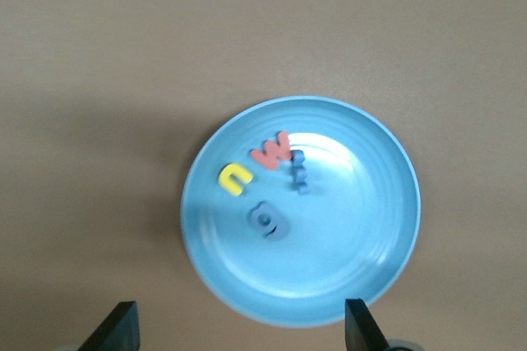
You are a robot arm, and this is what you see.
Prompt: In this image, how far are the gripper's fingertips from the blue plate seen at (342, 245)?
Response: About 16.9 cm straight-line.

